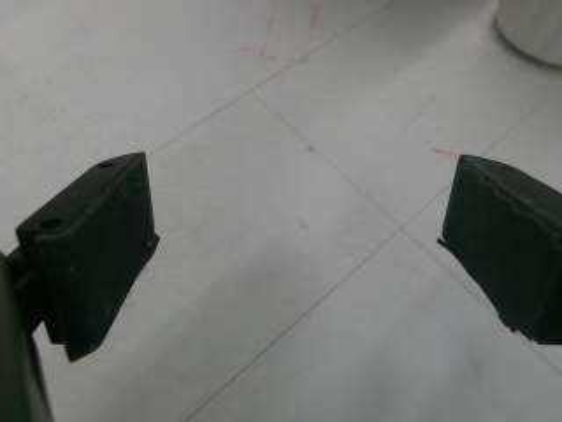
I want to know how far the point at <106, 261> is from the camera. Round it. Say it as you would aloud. three inches
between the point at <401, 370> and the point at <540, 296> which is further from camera the point at <401, 370>
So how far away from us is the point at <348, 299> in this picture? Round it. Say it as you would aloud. five inches
